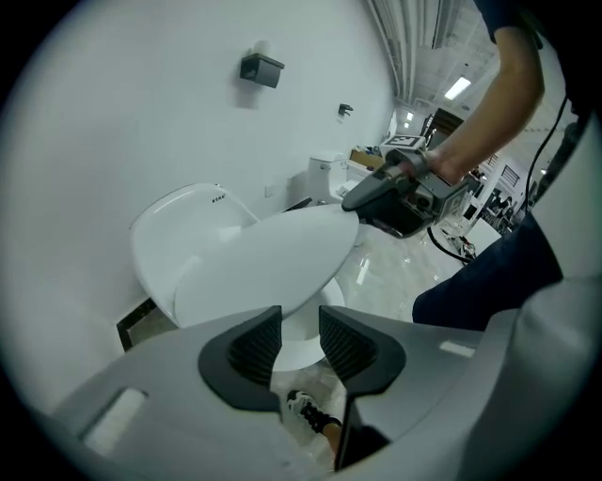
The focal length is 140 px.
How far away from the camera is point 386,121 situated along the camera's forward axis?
300.2 centimetres

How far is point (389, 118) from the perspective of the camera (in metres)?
3.236

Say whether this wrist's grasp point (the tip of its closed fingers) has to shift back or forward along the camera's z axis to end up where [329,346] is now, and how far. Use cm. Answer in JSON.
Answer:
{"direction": "back", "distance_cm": 3.1}

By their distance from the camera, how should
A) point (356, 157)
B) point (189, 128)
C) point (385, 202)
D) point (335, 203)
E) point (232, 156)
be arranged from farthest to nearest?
point (356, 157), point (335, 203), point (232, 156), point (189, 128), point (385, 202)

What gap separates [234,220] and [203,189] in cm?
15.5

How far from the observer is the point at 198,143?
457 millimetres

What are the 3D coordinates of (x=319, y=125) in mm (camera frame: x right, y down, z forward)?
(176, -992, 1044)

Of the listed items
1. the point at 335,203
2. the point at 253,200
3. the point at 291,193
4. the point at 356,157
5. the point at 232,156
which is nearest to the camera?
the point at 232,156

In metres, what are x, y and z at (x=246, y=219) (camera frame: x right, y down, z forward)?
(-0.197, -0.072, 0.514)

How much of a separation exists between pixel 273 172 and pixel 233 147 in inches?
14.23

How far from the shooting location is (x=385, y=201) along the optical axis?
7.74 inches

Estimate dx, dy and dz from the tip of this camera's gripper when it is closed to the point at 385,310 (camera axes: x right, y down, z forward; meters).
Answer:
(0.557, 0.423, 0.682)

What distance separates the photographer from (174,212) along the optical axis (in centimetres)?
30.1

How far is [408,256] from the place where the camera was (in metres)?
1.238

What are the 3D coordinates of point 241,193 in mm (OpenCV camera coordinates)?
(-349, -274, 799)

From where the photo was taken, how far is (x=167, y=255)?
294 mm

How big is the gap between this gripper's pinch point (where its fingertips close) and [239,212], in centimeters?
47.0

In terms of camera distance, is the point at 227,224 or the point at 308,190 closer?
the point at 227,224

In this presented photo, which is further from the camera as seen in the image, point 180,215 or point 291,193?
point 291,193

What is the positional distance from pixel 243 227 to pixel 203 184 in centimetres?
20.6

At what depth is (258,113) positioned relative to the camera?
588 millimetres

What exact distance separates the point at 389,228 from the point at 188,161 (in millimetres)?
731

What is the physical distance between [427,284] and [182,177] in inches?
73.67

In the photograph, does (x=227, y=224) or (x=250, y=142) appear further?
(x=250, y=142)

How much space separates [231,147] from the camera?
0.595m

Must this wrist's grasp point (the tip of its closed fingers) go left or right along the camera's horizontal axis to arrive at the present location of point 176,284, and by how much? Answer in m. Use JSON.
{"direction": "left", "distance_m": 0.330}
